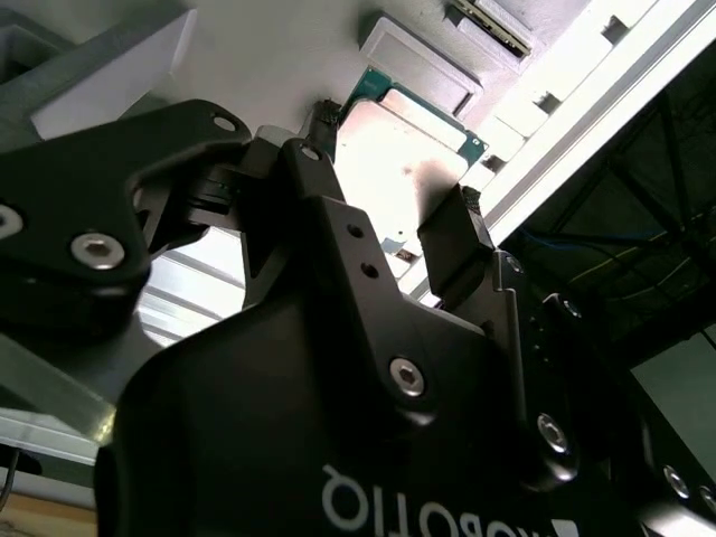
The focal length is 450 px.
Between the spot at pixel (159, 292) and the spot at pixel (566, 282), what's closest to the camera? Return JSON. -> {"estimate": "spot at pixel (159, 292)"}
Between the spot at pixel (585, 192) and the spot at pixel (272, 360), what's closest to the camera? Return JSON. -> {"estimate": "spot at pixel (272, 360)"}
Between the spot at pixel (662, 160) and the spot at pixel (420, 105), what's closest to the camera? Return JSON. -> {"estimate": "spot at pixel (420, 105)"}
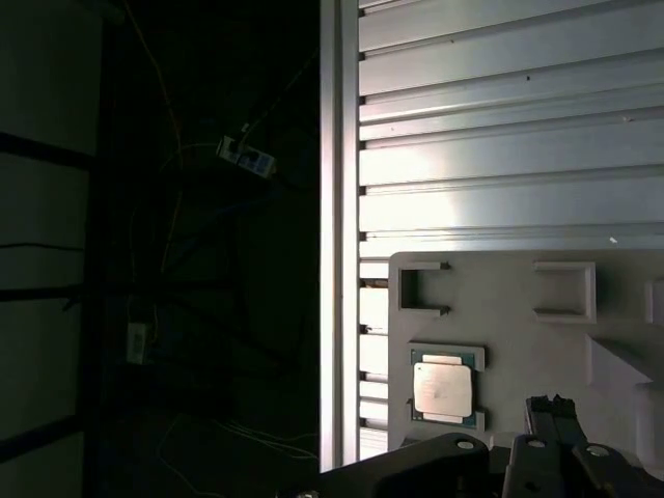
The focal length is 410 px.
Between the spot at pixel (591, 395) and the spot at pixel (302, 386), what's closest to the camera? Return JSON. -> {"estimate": "spot at pixel (591, 395)"}
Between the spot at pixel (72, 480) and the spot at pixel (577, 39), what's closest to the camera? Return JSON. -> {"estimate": "spot at pixel (577, 39)"}
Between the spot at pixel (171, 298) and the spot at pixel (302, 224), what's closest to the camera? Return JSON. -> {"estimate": "spot at pixel (302, 224)"}
